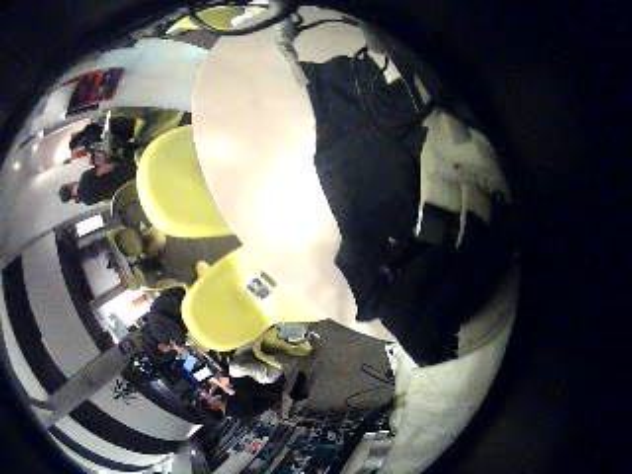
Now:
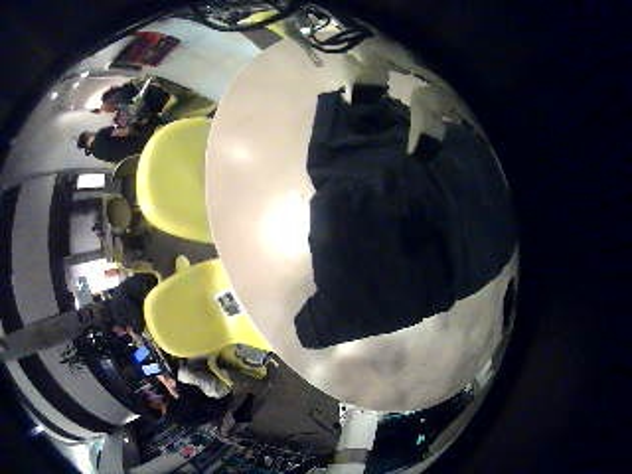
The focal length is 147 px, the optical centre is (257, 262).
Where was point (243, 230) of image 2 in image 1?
[256, 208]
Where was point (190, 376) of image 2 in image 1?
[240, 368]
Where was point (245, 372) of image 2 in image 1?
[291, 352]
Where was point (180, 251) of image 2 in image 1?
[197, 258]
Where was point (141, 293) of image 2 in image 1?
[173, 306]
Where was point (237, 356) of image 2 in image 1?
[280, 338]
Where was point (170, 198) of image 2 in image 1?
[178, 206]
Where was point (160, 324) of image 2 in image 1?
[202, 324]
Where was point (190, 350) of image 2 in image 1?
[237, 340]
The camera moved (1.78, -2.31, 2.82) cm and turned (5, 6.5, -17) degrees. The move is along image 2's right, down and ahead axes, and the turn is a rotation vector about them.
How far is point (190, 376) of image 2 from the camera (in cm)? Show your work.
Match in image 1: (240, 368)
Lens distortion: too large to triangulate
Depth by eye ~ 90.0 cm
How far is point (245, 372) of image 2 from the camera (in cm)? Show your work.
Match in image 1: (291, 352)
Lens distortion: too large to triangulate
Depth by eye ~ 137.2 cm
